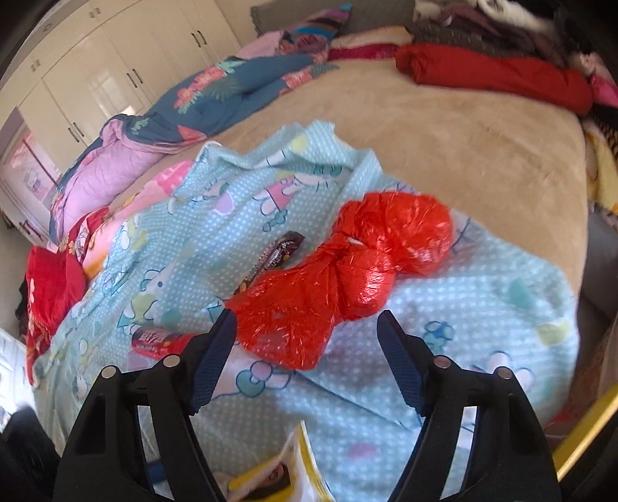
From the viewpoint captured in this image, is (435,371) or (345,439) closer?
(435,371)

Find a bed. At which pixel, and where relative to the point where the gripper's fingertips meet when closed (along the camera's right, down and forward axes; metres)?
(483,146), offset (0.220, -0.171, 0.085)

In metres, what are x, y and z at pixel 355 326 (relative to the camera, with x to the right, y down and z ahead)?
(0.031, 0.048, 0.148)

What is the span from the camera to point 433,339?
11.9 cm

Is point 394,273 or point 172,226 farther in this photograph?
point 172,226

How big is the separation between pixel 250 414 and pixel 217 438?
1.45 inches

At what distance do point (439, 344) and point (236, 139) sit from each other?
56.8 cm

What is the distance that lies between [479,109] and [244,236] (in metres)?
0.42

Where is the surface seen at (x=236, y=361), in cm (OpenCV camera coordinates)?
(-5.4, 8.3, 16.2)

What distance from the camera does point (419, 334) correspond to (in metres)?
0.12

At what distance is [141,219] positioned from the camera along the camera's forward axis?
30.8 cm

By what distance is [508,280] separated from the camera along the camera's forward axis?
0.325 feet

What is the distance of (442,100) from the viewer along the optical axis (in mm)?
316

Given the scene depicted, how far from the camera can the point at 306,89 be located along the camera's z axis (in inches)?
23.38

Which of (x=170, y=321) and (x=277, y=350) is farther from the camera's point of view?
(x=170, y=321)

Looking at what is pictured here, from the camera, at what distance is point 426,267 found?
0.12 metres

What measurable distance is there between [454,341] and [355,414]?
0.235ft

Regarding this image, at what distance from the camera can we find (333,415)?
119mm
